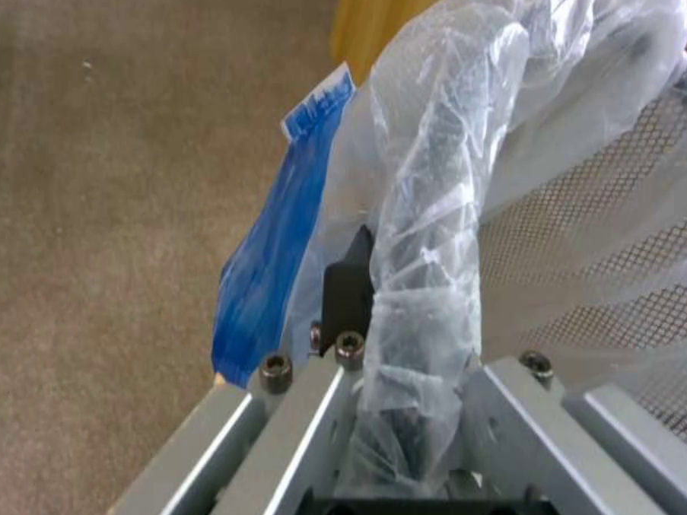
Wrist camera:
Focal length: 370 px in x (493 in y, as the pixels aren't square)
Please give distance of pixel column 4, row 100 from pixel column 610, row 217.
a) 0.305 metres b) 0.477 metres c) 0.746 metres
c

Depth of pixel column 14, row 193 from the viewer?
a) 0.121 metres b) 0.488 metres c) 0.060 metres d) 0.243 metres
b

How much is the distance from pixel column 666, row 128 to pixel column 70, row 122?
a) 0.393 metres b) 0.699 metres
b

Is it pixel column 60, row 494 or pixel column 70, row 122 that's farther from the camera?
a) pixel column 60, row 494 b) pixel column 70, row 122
b

